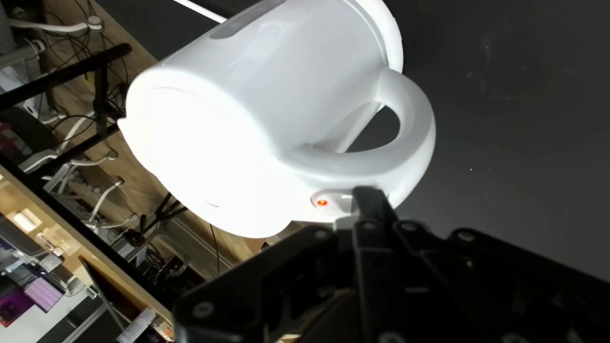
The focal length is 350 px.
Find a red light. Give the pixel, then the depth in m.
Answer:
[322, 202], 0.170 m

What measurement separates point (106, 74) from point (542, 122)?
77.52 inches

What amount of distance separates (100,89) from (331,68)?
1.99 m

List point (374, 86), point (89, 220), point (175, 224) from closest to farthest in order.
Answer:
point (374, 86), point (175, 224), point (89, 220)

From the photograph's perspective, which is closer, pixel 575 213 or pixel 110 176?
pixel 575 213

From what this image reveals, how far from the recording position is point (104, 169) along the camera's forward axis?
115.96 inches

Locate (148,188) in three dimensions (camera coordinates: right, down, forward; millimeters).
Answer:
(-1232, 121, 2722)

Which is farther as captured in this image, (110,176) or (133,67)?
(110,176)

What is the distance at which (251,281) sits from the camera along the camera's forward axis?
0.315ft

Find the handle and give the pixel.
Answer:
(414, 138)

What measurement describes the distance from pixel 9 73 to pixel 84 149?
83.5cm

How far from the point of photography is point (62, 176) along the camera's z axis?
7.344 ft

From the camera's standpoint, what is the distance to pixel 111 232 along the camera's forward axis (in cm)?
344.2

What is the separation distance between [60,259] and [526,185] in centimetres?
192.4

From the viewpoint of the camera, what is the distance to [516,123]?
0.906ft

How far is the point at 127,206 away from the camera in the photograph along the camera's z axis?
3210 mm

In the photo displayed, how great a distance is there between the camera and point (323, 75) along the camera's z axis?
0.654 feet

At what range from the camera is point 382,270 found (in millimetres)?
95

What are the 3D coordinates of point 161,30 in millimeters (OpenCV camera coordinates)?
(-175, -173, 421)
